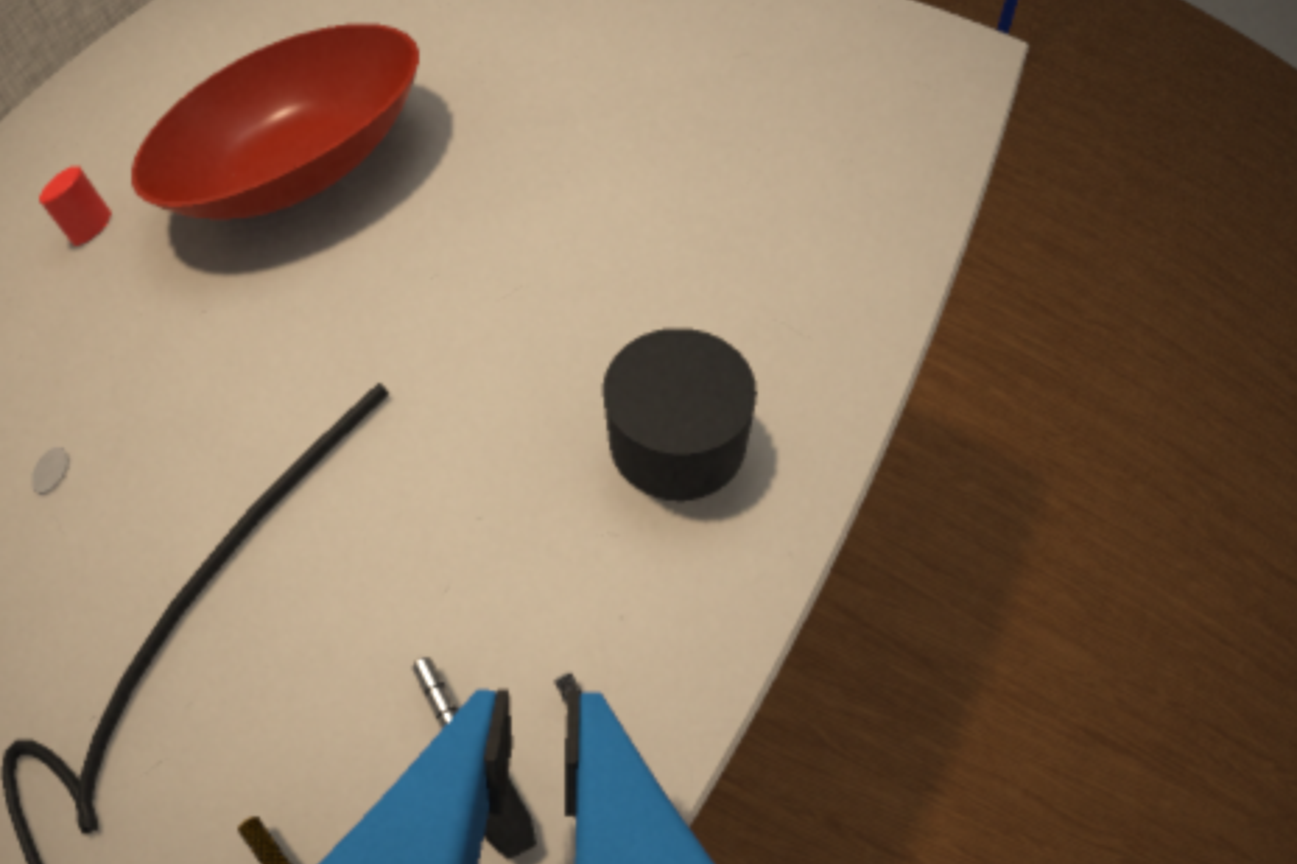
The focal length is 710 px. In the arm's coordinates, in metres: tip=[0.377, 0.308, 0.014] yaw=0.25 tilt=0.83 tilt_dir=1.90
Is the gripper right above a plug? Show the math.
Plug: pixel (515, 817)
Going straight down, the gripper lands at: (570, 748)
Error right in the picture ~ -0.012 m
Error up in the picture ~ -0.019 m
Picture right, in the arm's axes = (cos(yaw), sin(yaw)) = (cos(0.25), sin(0.25)) = (0.969, 0.247)
Picture up, in the arm's axes = (-sin(yaw), cos(yaw)) = (-0.247, 0.969)
Move = error right * picture right + error up * picture up = -0.012 * (0.969, 0.247) + (-0.019) * (-0.247, 0.969) = (-0.007, -0.021) m
Goal = tip + move = (0.377, 0.308) + (-0.007, -0.021) = (0.370, 0.287) m
Distance to move = sqrt((-0.007)**2 + (-0.021)**2) = 0.022 m
Lined up (within 0.02 m)? 0.022 >= 0.02, so no
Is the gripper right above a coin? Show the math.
Coin: pixel (51, 471)
Going straight down, the gripper lands at: (570, 748)
Error right in the picture ~ -0.223 m
Error up in the picture ~ 0.093 m
Picture right, in the arm's axes = (cos(yaw), sin(yaw)) = (cos(0.25), sin(0.25)) = (0.969, 0.247)
Picture up, in the arm's axes = (-sin(yaw), cos(yaw)) = (-0.247, 0.969)
Move = error right * picture right + error up * picture up = -0.223 * (0.969, 0.247) + 0.093 * (-0.247, 0.969) = (-0.239, 0.035) m
Goal = tip + move = (0.377, 0.308) + (-0.239, 0.035) = (0.138, 0.343) m
Distance to move = sqrt((-0.239)**2 + 0.035**2) = 0.242 m
Lined up (within 0.02 m)? 0.242 >= 0.02, so no
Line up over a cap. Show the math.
Cap: pixel (677, 412)
Going straight down, the gripper lands at: (570, 748)
Error right in the picture ~ 0.030 m
Error up in the picture ~ 0.085 m
Picture right, in the arm's axes = (cos(yaw), sin(yaw)) = (cos(0.25), sin(0.25)) = (0.969, 0.247)
Picture up, in the arm's axes = (-sin(yaw), cos(yaw)) = (-0.247, 0.969)
Move = error right * picture right + error up * picture up = 0.030 * (0.969, 0.247) + 0.085 * (-0.247, 0.969) = (0.008, 0.090) m
Goal = tip + move = (0.377, 0.308) + (0.008, 0.090) = (0.385, 0.398) m
Distance to move = sqrt(0.008**2 + 0.090**2) = 0.090 m
Lined up already (within 0.02 m)? 0.090 >= 0.02, so no
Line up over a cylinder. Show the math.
Cylinder: pixel (76, 205)
Going straight down, the gripper lands at: (570, 748)
Error right in the picture ~ -0.274 m
Error up in the picture ~ 0.248 m
Picture right, in the arm's axes = (cos(yaw), sin(yaw)) = (cos(0.25), sin(0.25)) = (0.969, 0.247)
Picture up, in the arm's axes = (-sin(yaw), cos(yaw)) = (-0.247, 0.969)
Move = error right * picture right + error up * picture up = -0.274 * (0.969, 0.247) + 0.248 * (-0.247, 0.969) = (-0.327, 0.173) m
Goal = tip + move = (0.377, 0.308) + (-0.327, 0.173) = (0.050, 0.481) m
Distance to move = sqrt((-0.327)**2 + 0.173**2) = 0.370 m
Lined up already (within 0.02 m)? 0.370 >= 0.02, so no
